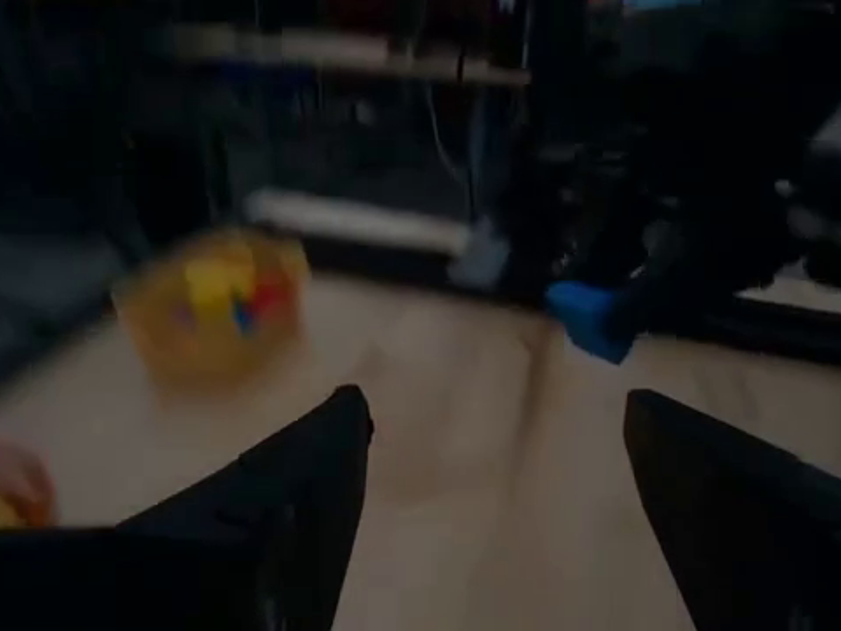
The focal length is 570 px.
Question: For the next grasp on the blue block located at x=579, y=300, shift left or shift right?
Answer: Right.

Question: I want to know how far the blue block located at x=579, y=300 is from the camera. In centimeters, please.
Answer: About 27.7cm from the camera.

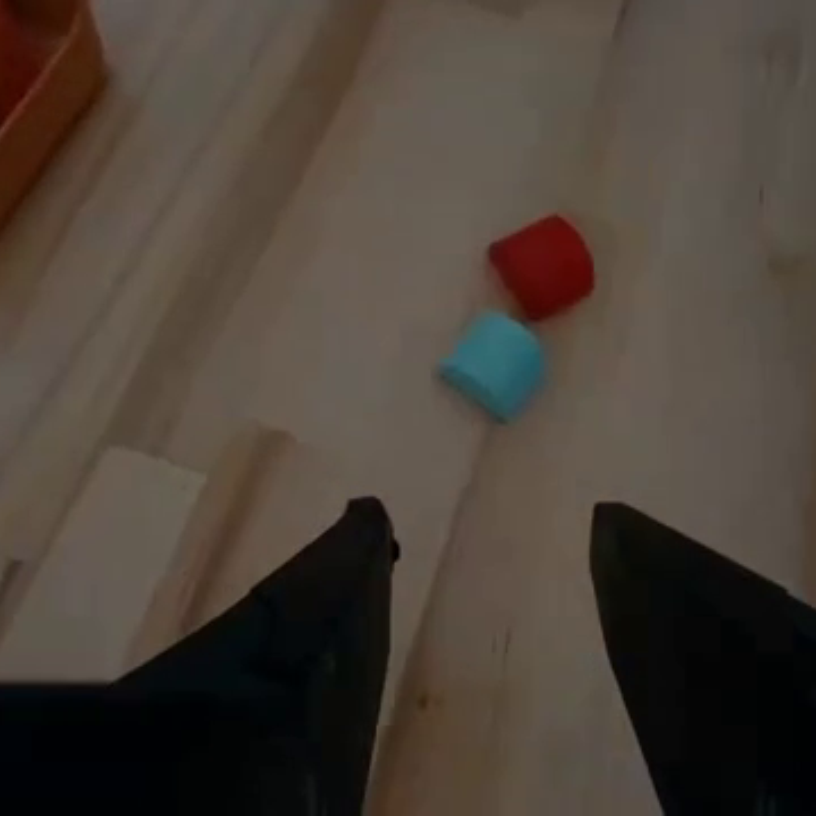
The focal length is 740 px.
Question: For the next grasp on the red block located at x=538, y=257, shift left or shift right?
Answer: Right.

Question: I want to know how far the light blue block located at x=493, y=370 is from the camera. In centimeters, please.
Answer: About 27.7cm from the camera.

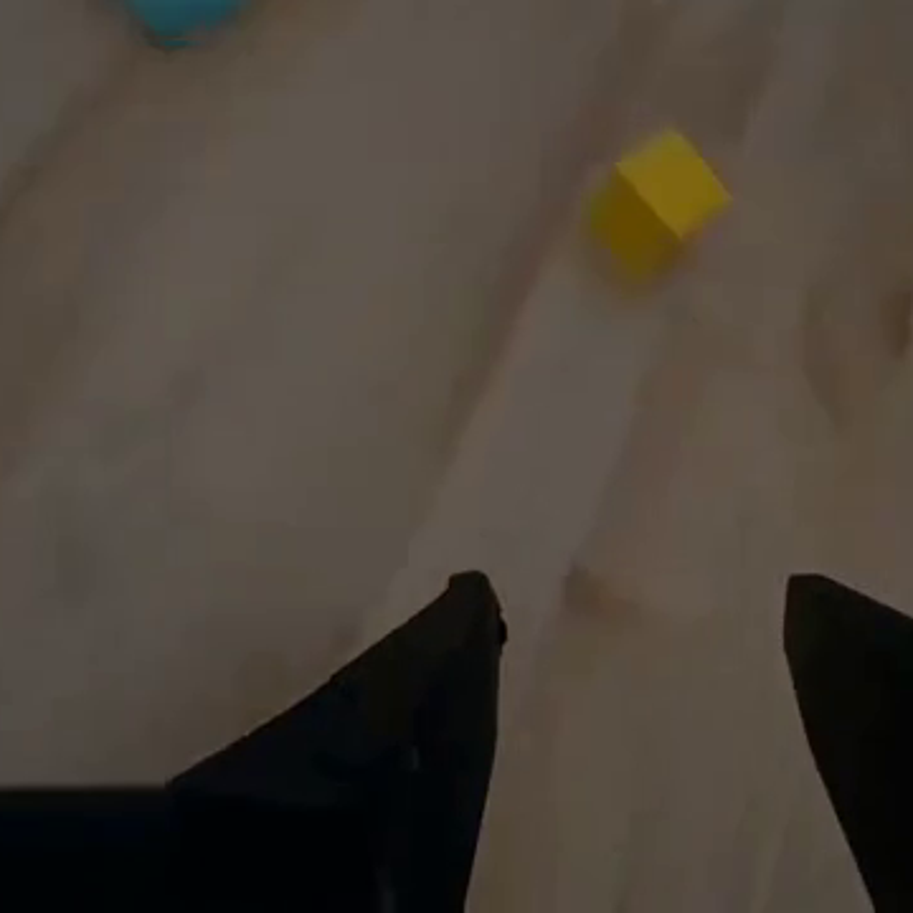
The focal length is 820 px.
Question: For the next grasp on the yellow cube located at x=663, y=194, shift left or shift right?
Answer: Right.

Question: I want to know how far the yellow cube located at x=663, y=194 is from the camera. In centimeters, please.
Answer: About 25.8cm from the camera.

